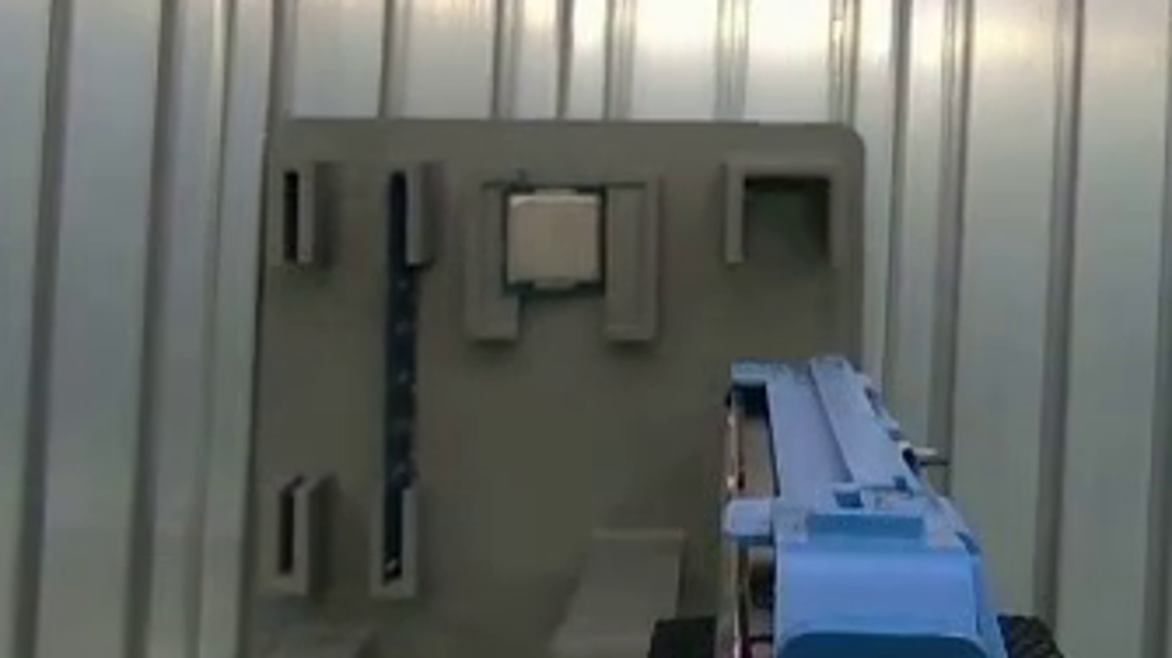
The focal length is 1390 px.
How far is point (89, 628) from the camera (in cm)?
48.7
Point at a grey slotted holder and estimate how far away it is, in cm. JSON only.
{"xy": [561, 383], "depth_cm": 48.1}
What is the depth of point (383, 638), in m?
0.478
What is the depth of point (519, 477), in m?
0.481
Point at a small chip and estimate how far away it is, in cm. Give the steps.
Position in the image: (554, 236)
Opposite edges: (554, 190), (554, 292)
Size in the image = 292 - 190 = 102 px
Physical size ≈ 3.5 cm
Depth = focal length · physical size / size in the image = 1390 · 3.5 / 102 = 47.7 cm
